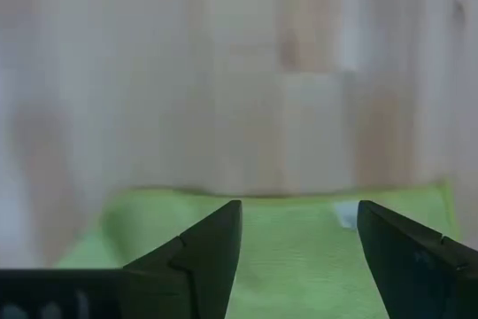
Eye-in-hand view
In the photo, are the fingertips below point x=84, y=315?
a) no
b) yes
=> a
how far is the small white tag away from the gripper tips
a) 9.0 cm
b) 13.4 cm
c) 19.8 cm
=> a
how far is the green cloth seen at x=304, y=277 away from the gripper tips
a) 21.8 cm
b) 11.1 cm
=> b
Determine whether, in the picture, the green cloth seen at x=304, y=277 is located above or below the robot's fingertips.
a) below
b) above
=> a
